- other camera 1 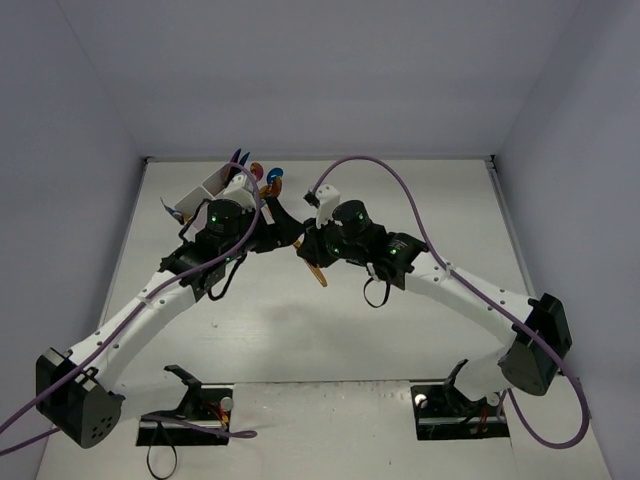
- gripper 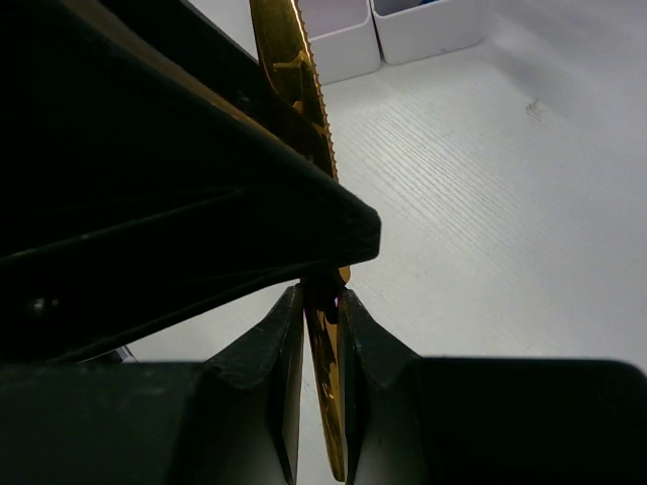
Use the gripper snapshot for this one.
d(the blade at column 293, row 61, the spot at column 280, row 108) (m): 0.014
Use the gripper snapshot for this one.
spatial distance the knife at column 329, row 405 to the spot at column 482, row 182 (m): 0.259
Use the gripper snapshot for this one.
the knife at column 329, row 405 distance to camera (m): 0.160
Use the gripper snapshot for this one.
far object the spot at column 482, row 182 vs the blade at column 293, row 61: spot at column 482, row 182
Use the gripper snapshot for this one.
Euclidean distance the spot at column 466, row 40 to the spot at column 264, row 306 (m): 0.309
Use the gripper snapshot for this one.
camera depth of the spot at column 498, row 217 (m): 0.337
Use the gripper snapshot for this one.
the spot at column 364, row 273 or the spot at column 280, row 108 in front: spot at column 280, row 108
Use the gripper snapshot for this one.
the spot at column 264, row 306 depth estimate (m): 0.382
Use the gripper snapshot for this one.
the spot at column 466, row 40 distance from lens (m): 0.360
